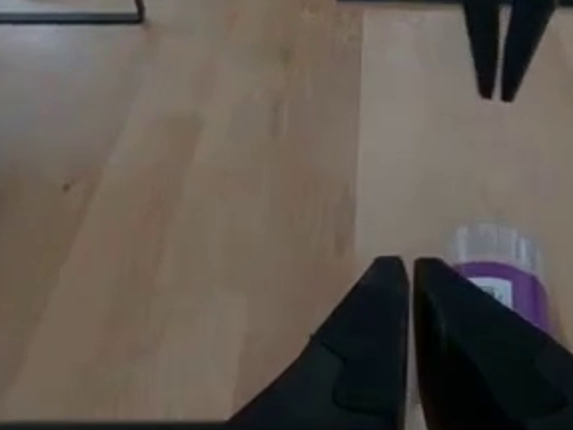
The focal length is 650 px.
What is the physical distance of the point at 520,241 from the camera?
0.785ft

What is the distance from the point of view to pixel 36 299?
28.9 centimetres

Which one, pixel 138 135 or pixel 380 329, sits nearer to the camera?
pixel 380 329

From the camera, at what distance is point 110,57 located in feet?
1.364

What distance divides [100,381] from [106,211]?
0.300 ft

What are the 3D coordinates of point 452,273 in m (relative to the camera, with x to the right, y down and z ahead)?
(0.026, 0.009, 0.098)

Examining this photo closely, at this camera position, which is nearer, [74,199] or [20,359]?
[20,359]

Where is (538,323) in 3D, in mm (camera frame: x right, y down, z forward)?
(85, 37, 214)

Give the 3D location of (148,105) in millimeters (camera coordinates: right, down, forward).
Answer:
(-78, -63, 378)

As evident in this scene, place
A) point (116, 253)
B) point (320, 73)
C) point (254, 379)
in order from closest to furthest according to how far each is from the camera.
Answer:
1. point (254, 379)
2. point (116, 253)
3. point (320, 73)

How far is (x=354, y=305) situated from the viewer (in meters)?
0.086

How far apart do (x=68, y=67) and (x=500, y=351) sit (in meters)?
0.390

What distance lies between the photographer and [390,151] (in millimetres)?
336

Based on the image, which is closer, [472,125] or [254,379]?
[254,379]

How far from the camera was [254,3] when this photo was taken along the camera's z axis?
1.478 ft

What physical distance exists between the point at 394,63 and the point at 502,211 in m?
0.133

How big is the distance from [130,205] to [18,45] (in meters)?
0.180

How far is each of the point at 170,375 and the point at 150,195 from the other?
10.1 centimetres

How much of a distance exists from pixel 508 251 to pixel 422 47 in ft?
0.676

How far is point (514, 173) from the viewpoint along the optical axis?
12.52 inches

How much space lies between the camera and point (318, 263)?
289mm

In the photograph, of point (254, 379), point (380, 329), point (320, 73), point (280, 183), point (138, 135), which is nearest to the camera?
point (380, 329)

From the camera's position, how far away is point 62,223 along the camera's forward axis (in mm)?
319
